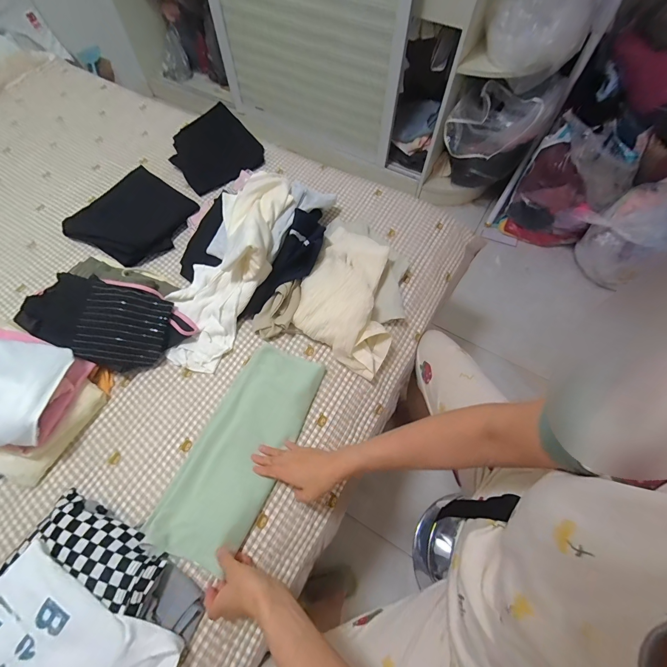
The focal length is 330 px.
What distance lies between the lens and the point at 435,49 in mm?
1294

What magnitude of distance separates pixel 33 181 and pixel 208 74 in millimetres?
1549

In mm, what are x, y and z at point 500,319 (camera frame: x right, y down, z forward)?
(744, -61, 1456)

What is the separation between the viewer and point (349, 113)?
5.013 feet

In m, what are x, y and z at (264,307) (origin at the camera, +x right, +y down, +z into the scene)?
(-0.154, -0.059, 0.736)

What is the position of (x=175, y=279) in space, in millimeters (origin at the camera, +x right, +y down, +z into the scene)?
(-396, -136, 821)

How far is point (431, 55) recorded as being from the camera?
131.8 centimetres

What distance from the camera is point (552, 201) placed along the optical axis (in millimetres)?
1409

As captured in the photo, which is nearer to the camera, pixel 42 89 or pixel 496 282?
pixel 42 89

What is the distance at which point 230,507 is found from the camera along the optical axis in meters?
0.561

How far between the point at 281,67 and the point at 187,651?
2.020m

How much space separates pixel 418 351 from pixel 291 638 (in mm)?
552

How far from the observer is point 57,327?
26.80 inches

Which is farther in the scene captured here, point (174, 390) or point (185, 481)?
point (174, 390)

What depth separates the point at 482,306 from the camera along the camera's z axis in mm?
1434

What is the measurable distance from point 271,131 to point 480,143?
1156 mm

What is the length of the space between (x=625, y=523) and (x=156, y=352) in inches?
29.09

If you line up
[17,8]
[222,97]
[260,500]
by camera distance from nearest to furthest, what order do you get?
[260,500], [17,8], [222,97]

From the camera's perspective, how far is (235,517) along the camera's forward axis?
0.554 meters

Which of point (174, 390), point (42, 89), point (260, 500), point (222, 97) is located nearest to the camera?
point (260, 500)

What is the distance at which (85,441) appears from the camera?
64.0cm

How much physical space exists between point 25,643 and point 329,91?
1.925m
